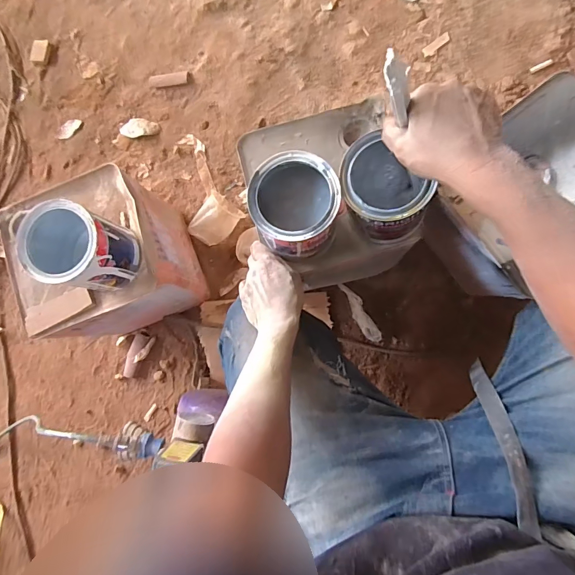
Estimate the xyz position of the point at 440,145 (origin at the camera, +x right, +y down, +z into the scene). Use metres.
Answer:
(0.133, -0.123, 0.326)

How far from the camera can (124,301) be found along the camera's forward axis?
0.600 metres

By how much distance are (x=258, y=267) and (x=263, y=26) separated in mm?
662

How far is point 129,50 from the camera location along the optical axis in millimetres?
929

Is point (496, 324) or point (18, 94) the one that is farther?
point (18, 94)

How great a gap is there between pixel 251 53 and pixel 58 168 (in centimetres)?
56.3

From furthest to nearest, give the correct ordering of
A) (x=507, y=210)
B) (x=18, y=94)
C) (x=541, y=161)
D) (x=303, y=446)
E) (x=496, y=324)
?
(x=18, y=94) > (x=496, y=324) > (x=541, y=161) > (x=303, y=446) > (x=507, y=210)

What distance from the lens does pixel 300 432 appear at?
484 mm

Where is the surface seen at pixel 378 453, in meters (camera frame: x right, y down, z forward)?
(0.110, 0.201, 0.461)

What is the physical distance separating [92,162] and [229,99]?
0.375m

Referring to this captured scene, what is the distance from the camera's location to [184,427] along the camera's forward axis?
1.791 feet

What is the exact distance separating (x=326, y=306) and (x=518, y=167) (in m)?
0.528

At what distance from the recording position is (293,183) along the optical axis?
1.562 ft

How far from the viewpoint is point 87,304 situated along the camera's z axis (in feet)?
1.972

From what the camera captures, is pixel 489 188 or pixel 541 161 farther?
pixel 541 161

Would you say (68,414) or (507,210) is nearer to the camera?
(507,210)

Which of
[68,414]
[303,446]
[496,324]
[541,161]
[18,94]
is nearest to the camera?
[303,446]

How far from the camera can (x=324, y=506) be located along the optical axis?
1.541 ft

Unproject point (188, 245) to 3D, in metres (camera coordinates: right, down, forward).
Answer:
(-0.213, -0.090, 0.809)

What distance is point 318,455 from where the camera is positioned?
47.2cm

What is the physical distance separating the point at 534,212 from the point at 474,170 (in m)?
0.057

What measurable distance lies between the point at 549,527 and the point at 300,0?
40.86 inches

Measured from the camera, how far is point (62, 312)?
2.023ft
